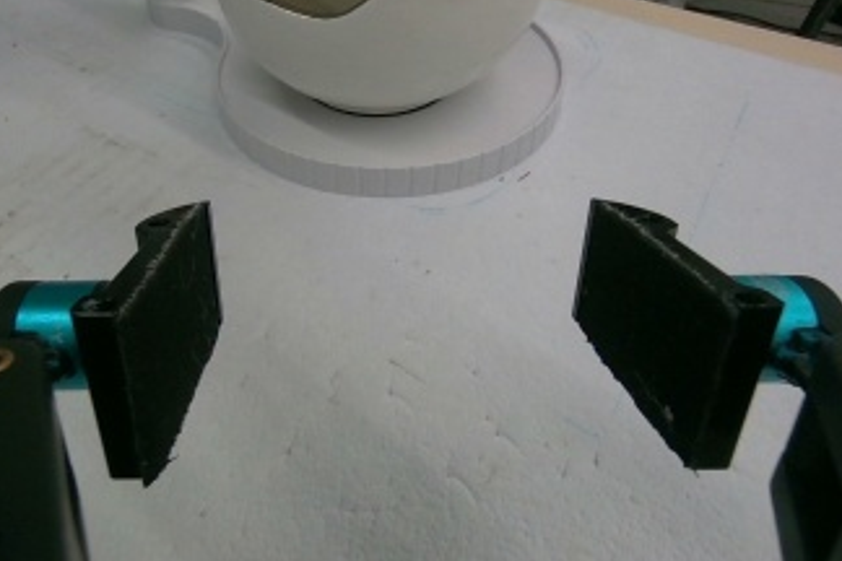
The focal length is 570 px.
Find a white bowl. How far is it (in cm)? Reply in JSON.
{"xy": [378, 32], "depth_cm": 19.1}
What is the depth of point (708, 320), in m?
0.08
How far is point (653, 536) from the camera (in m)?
0.14
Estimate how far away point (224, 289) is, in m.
0.20
